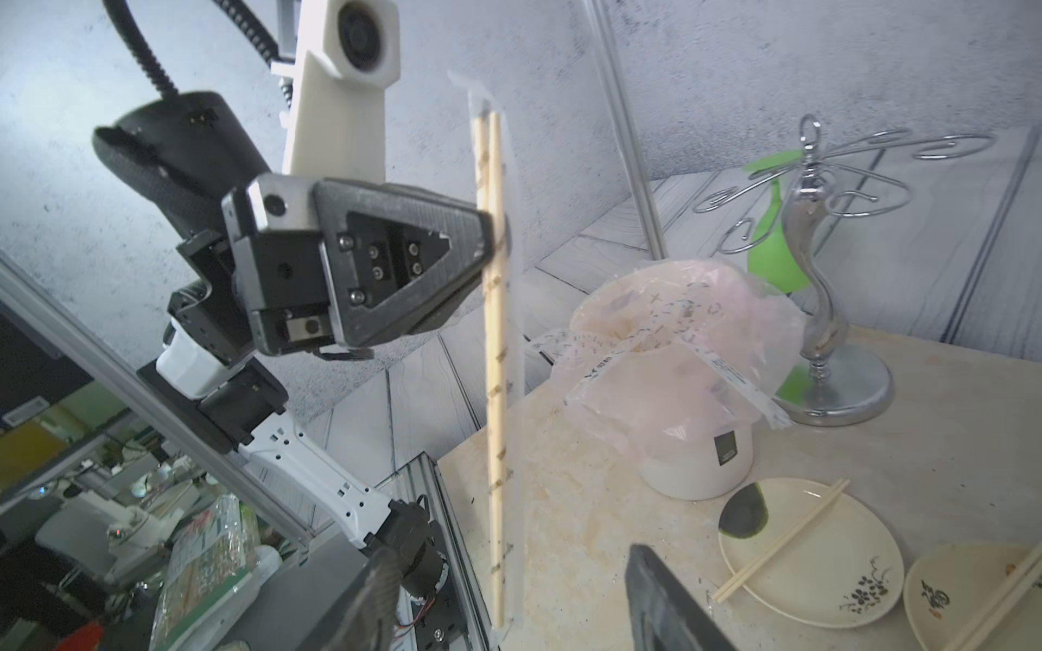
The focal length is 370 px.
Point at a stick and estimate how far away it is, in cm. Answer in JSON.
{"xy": [833, 493], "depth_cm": 39.2}
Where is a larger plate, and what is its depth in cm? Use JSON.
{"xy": [830, 581], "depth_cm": 34.7}
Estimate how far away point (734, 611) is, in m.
0.368
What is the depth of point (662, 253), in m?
0.879
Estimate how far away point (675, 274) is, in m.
0.453
